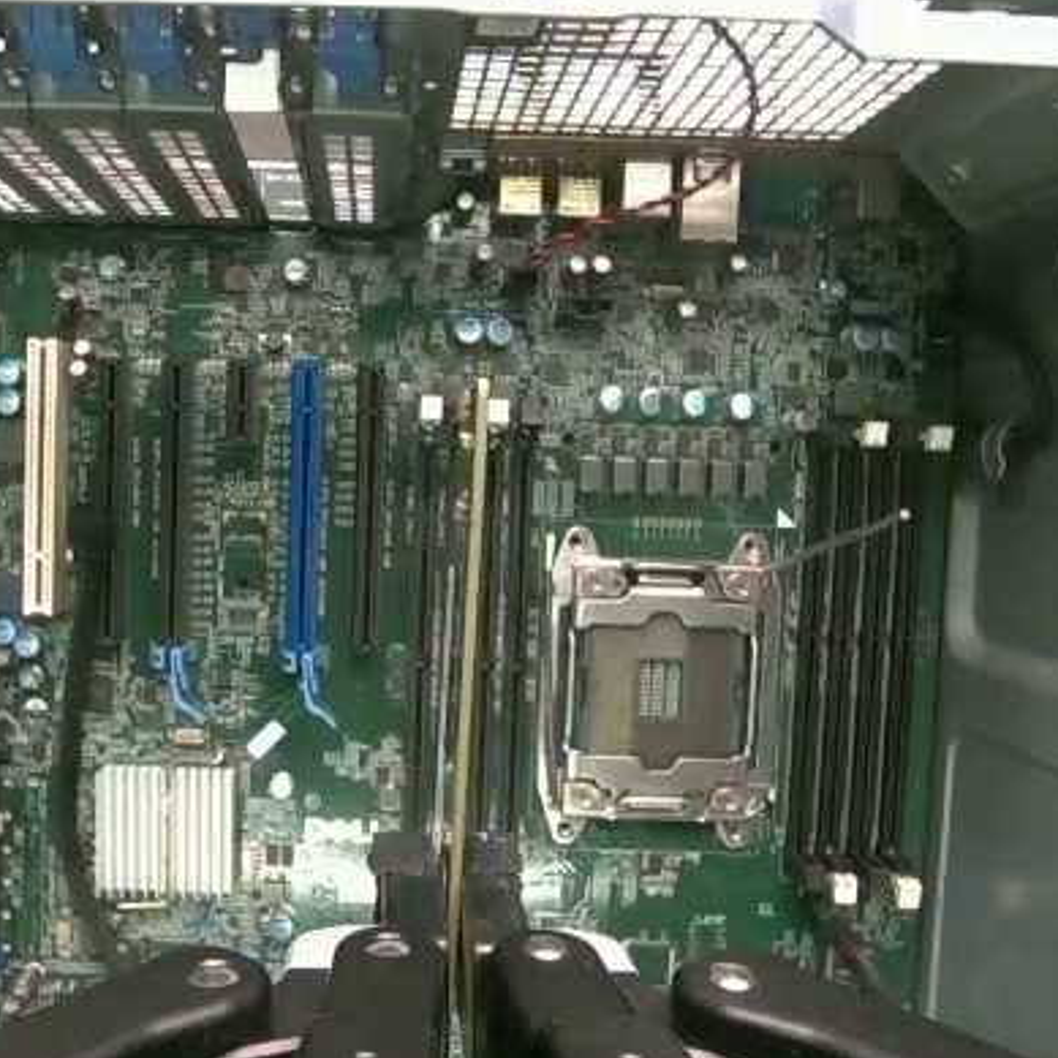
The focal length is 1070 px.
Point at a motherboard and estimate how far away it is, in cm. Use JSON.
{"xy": [235, 447], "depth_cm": 34.6}
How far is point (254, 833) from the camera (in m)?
0.353
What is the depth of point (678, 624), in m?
0.347
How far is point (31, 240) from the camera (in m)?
0.343
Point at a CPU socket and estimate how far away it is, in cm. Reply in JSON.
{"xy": [659, 651], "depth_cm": 34.7}
